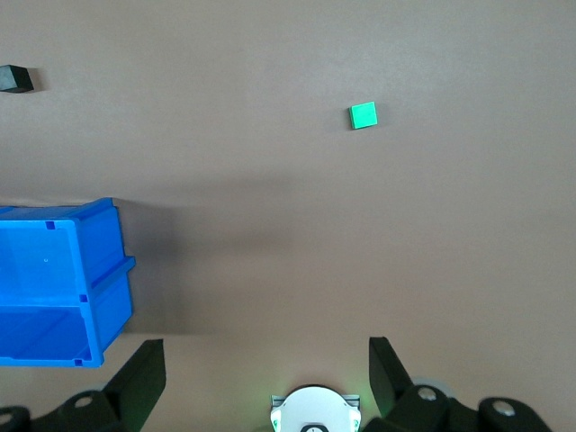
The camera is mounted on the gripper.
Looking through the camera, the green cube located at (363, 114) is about 54.5 cm away.
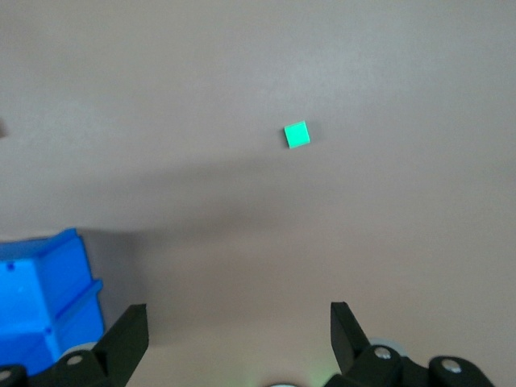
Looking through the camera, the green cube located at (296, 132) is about 52.5 cm away.
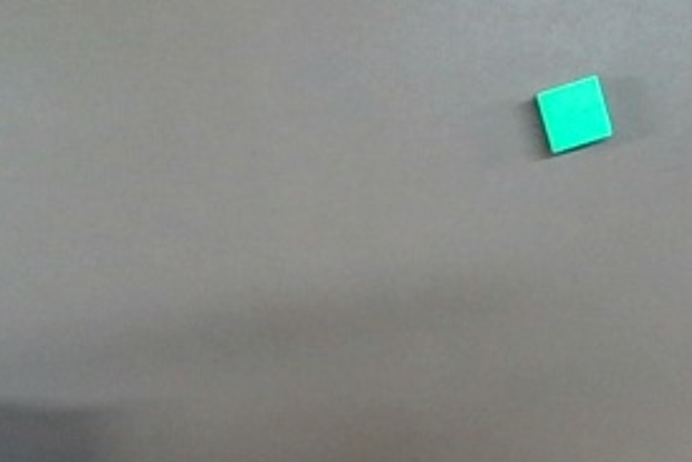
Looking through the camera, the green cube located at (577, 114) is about 55.7 cm away.
